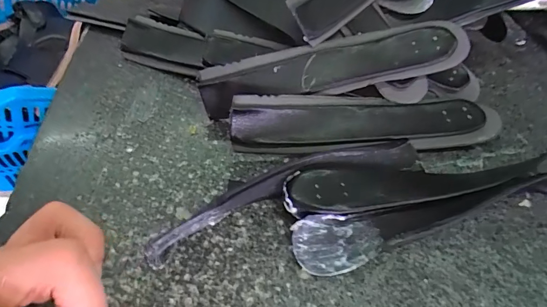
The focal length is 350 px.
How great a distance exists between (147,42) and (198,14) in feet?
0.147

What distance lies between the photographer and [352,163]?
0.645 ft

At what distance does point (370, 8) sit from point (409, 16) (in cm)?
2.5

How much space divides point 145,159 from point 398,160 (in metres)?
0.150

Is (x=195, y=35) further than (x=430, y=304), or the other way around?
(x=195, y=35)

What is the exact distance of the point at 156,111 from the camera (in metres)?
0.239

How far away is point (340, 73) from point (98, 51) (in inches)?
7.54

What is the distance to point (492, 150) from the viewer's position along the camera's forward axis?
0.229 m

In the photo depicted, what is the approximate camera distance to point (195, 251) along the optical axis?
6.92 inches

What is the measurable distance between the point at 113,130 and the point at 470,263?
218 mm

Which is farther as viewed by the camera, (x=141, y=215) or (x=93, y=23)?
(x=93, y=23)

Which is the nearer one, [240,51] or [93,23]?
[240,51]

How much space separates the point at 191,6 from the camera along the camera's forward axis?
0.916 ft

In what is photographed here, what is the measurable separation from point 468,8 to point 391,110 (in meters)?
0.083

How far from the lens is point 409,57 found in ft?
0.733

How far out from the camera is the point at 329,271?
0.172 m

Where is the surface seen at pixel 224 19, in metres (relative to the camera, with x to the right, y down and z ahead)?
(-0.036, -0.098, 0.258)

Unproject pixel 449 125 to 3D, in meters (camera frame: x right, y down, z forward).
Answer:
(0.112, -0.018, 0.224)

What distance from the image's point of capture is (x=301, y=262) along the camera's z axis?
0.172 meters

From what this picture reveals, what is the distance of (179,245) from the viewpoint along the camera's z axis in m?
0.177

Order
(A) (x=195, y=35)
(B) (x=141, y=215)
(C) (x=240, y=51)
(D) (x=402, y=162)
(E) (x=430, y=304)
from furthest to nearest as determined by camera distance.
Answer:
(A) (x=195, y=35) → (C) (x=240, y=51) → (D) (x=402, y=162) → (B) (x=141, y=215) → (E) (x=430, y=304)

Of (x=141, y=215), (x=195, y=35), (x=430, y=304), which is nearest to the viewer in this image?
(x=430, y=304)

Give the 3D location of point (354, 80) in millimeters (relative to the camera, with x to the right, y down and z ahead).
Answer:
(51, -46, 224)
